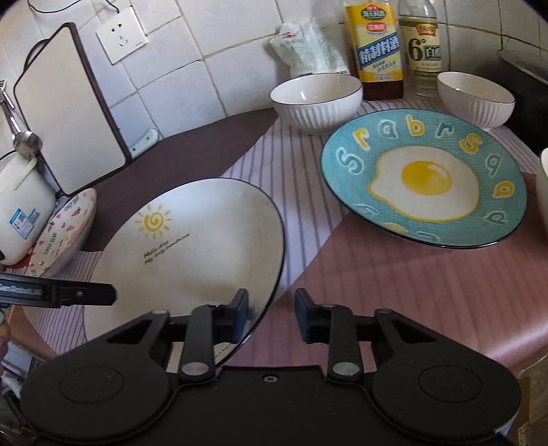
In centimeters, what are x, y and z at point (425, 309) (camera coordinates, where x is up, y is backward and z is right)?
(-4.7, -14.5, 10.4)

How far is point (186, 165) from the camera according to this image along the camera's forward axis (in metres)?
0.36

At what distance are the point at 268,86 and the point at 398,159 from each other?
286mm

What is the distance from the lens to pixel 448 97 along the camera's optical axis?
22.3cm

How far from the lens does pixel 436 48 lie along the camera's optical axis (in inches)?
9.61

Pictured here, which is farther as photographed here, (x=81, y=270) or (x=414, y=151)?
(x=81, y=270)

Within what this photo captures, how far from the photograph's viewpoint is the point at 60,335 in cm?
23.4

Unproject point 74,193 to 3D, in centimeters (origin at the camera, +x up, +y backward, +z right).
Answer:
(11.5, -50.4, -49.2)

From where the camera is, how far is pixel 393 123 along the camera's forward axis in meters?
0.24

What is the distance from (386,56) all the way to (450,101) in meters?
0.12

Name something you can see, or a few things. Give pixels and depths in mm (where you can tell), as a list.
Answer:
- white appliance [21, 212]
- large ribbed white bowl [314, 100]
- bag [308, 44]: 310 mm
- blue fried-egg plate [424, 182]: 202 mm
- cutting board [65, 113]: 363 mm
- sun drawing [154, 221]: 251 mm

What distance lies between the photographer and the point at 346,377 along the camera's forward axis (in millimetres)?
54

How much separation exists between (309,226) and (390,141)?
0.459 feet

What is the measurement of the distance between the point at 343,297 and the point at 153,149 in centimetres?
46.1

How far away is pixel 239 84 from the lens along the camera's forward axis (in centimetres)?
39.7

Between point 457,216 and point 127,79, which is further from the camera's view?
point 127,79

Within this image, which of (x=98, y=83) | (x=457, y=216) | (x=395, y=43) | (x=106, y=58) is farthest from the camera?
(x=98, y=83)

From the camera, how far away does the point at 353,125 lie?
0.25 meters
